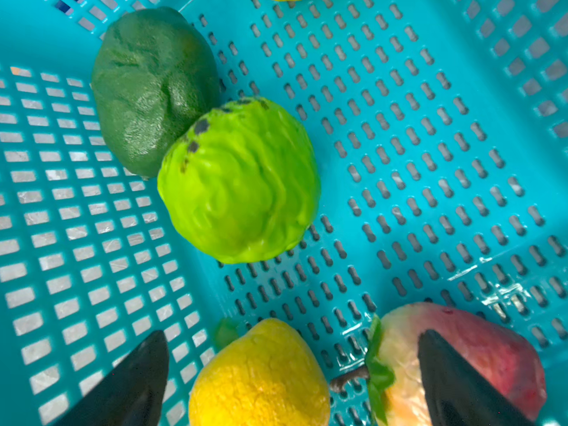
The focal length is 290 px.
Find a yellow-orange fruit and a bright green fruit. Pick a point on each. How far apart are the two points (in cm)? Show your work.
Yellow-orange fruit: at (260, 386), depth ~ 11.8 cm
Bright green fruit: at (239, 181), depth ~ 12.0 cm
Gap across the image ~ 7.8 cm
Depth gap = 12.0 - 11.8 = 0.2 cm
Total distance = sqrt(gap across the image**2 + depth gap**2) = sqrt(7.8**2 + 0.2**2) = 7.8 cm
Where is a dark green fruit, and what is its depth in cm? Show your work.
Pixel: (151, 88)
Edges: (103, 134), (195, 29)
Size in pixels = sqrt((195 - 103)**2 + (134 - 29)**2) = 140 px
Physical size ~ 7.0 cm
Depth = focal length * physical size / size in pixels = 290 * 7.0 / 140 = 14.5 cm
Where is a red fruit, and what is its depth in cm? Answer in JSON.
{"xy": [485, 346], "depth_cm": 11.0}
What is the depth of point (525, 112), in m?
0.135
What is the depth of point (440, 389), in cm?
8.4
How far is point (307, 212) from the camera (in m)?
0.140
